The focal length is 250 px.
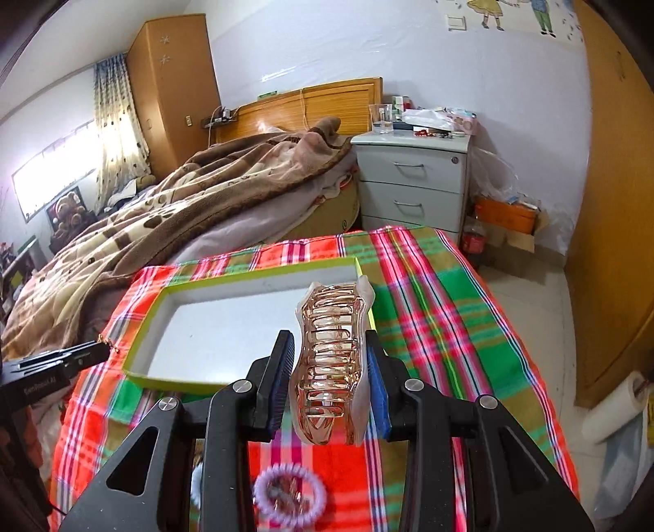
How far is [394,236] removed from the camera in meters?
0.377

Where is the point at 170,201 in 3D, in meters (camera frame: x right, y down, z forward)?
(-0.678, -0.320, 0.922)

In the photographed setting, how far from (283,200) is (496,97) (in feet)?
3.450

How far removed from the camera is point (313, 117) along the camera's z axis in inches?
47.47

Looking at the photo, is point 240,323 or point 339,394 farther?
point 240,323

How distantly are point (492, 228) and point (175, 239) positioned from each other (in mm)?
1111

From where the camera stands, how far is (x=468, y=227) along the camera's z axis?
880 millimetres

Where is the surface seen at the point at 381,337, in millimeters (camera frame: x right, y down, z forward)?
(57, 62, 243)

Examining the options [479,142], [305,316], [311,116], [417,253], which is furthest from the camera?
[311,116]

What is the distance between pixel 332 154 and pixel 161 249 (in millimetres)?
635

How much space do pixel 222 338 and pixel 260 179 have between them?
55.5cm

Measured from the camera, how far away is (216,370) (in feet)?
0.754

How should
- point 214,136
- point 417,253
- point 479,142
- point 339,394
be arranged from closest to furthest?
point 339,394 → point 417,253 → point 479,142 → point 214,136

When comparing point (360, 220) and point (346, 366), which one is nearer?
point (346, 366)

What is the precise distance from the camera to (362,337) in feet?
0.387

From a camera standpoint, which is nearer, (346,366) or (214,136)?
(346,366)

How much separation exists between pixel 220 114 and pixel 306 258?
1.879 meters

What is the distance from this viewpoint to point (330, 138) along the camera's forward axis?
0.871 meters

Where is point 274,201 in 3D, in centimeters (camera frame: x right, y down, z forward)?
(-13.9, -20.1, 65.9)

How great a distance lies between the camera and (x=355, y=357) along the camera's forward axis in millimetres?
112

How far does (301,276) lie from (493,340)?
0.232 metres

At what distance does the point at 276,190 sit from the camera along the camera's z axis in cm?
64.9

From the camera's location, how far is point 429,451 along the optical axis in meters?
0.049
